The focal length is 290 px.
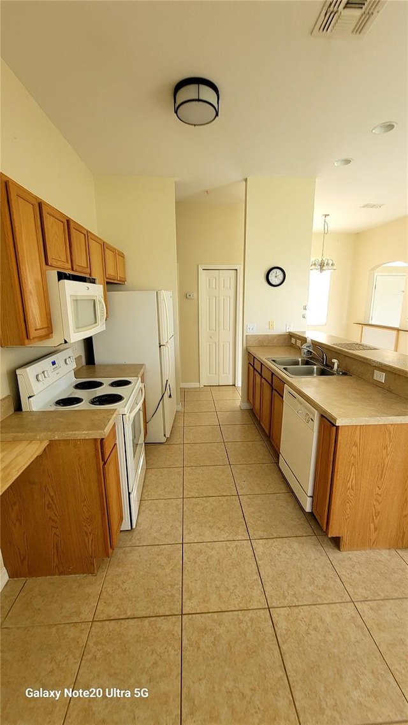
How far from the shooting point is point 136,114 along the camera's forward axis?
2.24 meters

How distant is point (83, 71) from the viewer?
1.83 meters

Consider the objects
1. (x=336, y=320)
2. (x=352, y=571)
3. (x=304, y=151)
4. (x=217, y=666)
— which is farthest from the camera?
(x=336, y=320)

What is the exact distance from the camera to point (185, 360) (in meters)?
5.08

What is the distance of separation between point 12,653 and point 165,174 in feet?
13.5

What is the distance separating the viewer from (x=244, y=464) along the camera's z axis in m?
2.82

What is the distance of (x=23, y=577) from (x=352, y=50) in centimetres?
363

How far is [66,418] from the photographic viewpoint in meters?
1.69

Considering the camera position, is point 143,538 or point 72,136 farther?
point 72,136

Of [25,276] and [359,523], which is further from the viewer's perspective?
[359,523]

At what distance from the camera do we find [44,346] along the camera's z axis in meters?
1.77

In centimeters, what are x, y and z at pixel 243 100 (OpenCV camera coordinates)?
(29, -190, 211)

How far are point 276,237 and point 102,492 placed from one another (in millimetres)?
3442

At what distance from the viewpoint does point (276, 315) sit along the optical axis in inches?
154

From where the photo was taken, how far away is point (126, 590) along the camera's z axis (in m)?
1.62

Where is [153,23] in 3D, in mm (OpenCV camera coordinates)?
(-261, -1772, 1515)

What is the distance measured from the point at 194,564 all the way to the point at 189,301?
3.85 meters

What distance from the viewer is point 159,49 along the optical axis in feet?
5.49

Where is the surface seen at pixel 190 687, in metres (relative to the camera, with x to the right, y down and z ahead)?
(-0.06, 1.36, 1.21)

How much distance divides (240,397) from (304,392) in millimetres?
2594

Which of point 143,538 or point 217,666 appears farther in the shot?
point 143,538

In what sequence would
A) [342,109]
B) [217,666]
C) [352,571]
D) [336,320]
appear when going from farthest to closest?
[336,320] → [342,109] → [352,571] → [217,666]

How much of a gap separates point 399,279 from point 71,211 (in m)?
6.78
